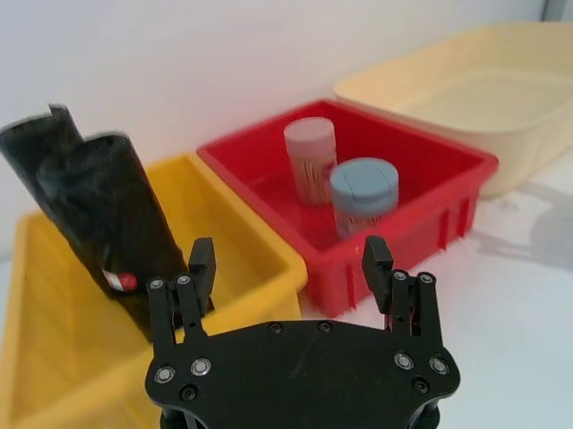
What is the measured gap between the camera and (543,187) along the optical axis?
33.9 cm

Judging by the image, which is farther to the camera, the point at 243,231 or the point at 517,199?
the point at 517,199

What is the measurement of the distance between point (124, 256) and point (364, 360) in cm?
14.0

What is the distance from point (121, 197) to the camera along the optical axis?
0.17m

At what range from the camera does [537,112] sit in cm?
45.5

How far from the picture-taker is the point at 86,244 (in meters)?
0.18

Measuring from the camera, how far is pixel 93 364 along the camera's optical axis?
0.870 ft

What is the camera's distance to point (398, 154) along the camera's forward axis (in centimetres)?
34.9

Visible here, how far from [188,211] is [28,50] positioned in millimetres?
217

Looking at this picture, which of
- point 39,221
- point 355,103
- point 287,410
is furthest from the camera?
point 355,103

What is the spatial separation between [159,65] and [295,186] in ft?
0.69

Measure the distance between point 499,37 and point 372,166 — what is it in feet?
1.52

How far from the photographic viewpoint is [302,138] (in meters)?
0.33

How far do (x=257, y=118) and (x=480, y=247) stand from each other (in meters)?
0.33

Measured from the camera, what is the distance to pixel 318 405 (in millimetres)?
89

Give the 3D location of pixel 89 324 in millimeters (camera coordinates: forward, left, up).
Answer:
(298, 168, -91)

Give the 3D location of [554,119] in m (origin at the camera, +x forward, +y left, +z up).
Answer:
(0.305, -0.233, 0.087)

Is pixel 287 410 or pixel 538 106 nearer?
pixel 287 410

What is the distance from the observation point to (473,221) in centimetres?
29.8

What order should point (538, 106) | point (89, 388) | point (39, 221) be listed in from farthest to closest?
point (538, 106)
point (39, 221)
point (89, 388)

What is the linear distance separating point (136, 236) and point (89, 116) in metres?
0.27

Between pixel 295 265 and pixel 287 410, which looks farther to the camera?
pixel 295 265

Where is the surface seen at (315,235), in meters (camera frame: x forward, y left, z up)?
(0.340, -0.027, -0.016)
